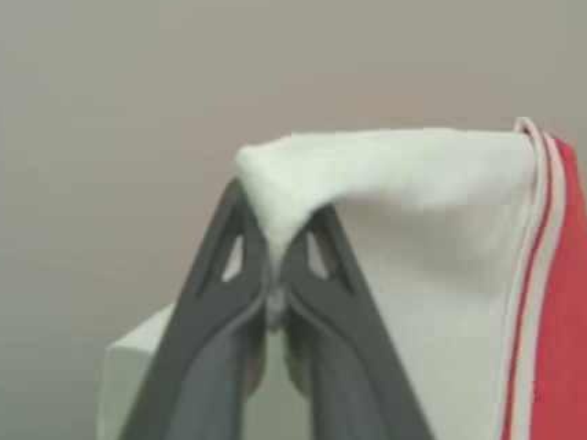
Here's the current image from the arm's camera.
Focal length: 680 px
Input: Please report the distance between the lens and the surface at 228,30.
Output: Depth: 41.4 cm.
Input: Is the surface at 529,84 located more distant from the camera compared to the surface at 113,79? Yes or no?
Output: yes
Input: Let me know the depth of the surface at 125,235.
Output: Its depth is about 47.2 cm.
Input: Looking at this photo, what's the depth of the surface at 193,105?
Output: 43.4 cm from the camera.
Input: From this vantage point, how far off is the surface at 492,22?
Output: Estimated at 45.4 cm.
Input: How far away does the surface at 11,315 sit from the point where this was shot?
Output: The surface at 11,315 sits about 48.4 cm away.
